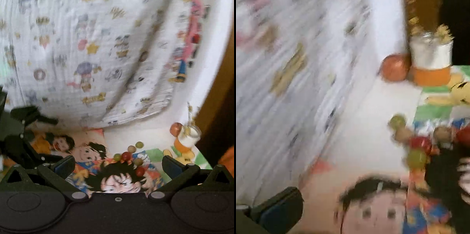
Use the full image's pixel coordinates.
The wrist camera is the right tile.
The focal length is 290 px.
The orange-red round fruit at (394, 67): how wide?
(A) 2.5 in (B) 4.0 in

A

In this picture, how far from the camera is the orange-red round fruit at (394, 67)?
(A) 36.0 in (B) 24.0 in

B

